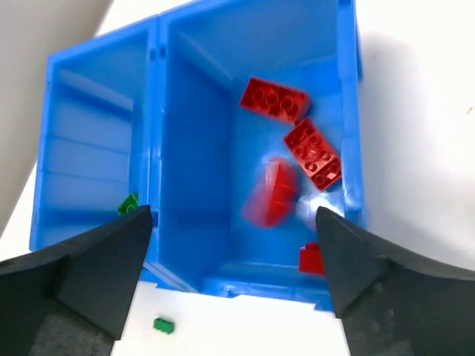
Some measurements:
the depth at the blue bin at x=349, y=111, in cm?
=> about 16.6cm
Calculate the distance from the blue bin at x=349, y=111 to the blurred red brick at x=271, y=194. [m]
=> about 0.116m
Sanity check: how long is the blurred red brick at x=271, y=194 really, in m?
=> about 0.069m
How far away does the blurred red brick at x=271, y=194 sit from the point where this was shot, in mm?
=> about 262mm
